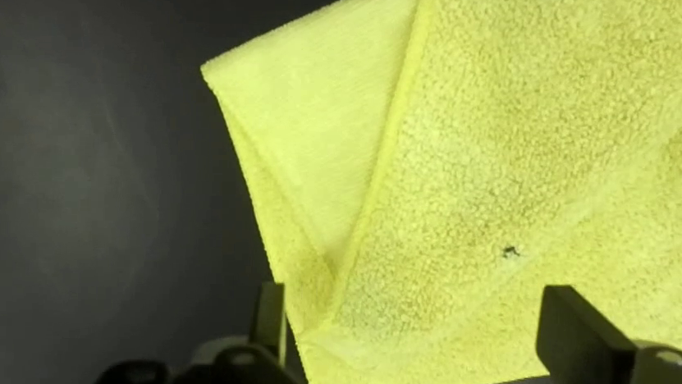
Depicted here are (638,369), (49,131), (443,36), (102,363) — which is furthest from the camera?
(102,363)

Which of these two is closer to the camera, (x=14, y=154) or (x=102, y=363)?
(x=14, y=154)

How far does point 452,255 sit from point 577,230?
0.151 feet

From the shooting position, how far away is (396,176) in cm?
23.2

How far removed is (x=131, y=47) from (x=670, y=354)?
21.1 centimetres

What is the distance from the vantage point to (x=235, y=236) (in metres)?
0.261

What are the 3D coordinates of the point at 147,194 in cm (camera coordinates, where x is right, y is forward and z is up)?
(-8.5, 26.0, -0.1)

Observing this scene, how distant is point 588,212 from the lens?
0.226 m

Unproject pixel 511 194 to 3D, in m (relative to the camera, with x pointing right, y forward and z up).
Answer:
(0.063, 0.227, -0.001)

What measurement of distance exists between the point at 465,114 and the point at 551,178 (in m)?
0.039

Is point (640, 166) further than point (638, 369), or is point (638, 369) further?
point (640, 166)

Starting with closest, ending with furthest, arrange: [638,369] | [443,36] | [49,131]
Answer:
[638,369], [443,36], [49,131]

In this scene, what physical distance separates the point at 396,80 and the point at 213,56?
0.240 feet

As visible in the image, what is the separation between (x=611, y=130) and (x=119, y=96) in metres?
0.188

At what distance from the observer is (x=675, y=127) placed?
0.698 ft

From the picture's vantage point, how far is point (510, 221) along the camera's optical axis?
0.230 meters

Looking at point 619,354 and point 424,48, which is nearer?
point 619,354

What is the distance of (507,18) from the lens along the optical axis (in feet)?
0.678

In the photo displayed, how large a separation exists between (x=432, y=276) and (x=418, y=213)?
28 mm

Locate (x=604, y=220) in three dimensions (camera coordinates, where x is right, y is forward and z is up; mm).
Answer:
(96, 227, -11)

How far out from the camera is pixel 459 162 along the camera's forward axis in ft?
0.745

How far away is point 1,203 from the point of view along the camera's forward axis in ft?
0.887

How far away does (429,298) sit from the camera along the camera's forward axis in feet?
0.808
